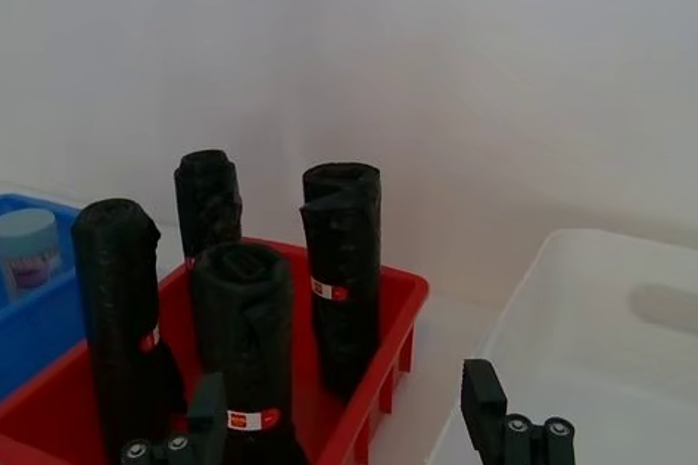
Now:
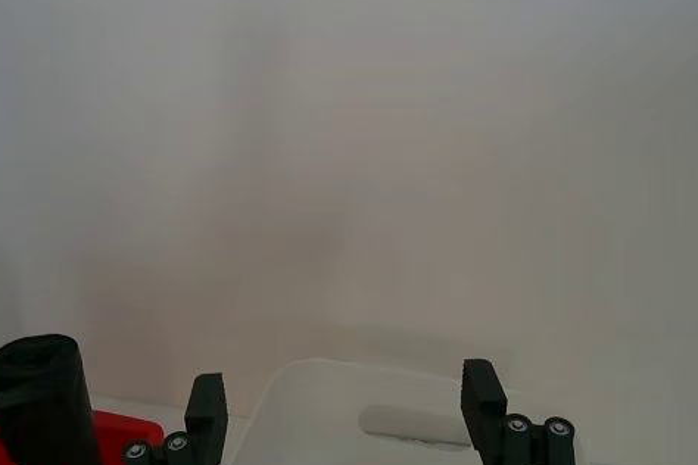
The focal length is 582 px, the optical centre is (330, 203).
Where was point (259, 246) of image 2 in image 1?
[528, 123]
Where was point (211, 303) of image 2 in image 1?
[468, 183]
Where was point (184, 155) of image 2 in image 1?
[464, 27]
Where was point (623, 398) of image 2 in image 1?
out of view
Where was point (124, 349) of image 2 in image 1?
hidden
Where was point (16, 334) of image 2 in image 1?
[280, 206]
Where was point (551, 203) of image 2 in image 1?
out of view
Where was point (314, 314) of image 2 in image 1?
[577, 199]
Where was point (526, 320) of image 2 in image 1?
out of view
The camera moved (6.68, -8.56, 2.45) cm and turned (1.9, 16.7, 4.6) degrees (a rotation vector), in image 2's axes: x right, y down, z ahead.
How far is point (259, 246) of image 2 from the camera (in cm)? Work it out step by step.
Match in image 1: (528, 123)
Lens distortion: small
Corrected for the turn = (528, 123) rotated by (-1.9, -16.7, -4.6) degrees = (345, 138)
Parallax in y = 138 - 246 = -108 px
Pixels from centre = 138 - 203 = -65 px
Depth = (focal length * move down - pixels from centre * move ahead) / parallax = (582 * (-8.56) - (-65) * 2.45) / (-108) = (-4981.92 - (-159.25)) / (-108) = -4822.67 / (-108) = 44.7 cm
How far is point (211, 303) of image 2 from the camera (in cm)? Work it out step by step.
Match in image 1: (468, 183)
Lens distortion: small
Corrected for the turn = (468, 183) rotated by (-1.9, -16.7, -4.6) degrees = (295, 199)
Parallax in y = 199 - 303 = -104 px
Pixels from centre = 199 - 203 = -4 px
Depth = (focal length * move down - pixels from centre * move ahead) / parallax = (582 * (-8.56) - (-4) * 2.45) / (-104) = (-4981.92 - (-9.8)) / (-104) = -4972.12 / (-104) = 47.8 cm
